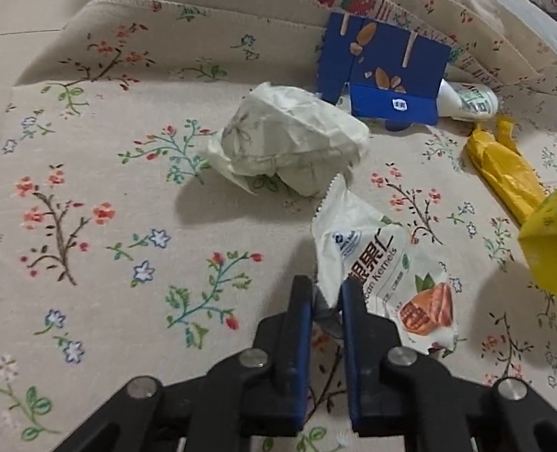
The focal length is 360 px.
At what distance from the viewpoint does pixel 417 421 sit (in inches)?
2.29

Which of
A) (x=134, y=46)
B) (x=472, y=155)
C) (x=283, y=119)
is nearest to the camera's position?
(x=283, y=119)

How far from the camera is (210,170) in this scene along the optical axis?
0.613ft

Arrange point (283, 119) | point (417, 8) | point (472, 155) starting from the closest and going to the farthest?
point (283, 119) < point (417, 8) < point (472, 155)

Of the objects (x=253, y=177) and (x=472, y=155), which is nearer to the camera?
(x=253, y=177)

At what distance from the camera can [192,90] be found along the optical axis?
21.0cm

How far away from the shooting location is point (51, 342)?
119mm

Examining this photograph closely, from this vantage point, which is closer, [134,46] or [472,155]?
[134,46]

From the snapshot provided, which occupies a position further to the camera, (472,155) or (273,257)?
(472,155)

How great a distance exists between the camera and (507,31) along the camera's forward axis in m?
0.264

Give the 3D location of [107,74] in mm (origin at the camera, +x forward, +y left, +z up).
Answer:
(195, 111, 91)

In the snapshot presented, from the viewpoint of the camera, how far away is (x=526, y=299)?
0.206 m

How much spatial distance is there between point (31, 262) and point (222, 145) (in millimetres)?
110

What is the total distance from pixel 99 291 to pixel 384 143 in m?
0.200

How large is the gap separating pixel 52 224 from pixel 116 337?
0.060 meters

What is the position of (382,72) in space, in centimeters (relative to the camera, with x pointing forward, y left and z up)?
(22.9, -7.1, 10.7)

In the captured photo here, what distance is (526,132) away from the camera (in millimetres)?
346

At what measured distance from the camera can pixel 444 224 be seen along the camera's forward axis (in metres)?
0.217

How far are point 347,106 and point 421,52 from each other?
7.5 centimetres

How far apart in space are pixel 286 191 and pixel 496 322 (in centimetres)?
15.2

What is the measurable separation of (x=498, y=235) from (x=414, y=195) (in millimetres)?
77

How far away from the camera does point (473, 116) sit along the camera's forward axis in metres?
0.279

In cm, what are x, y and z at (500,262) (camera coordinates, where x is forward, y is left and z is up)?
(21.6, -15.2, -2.8)
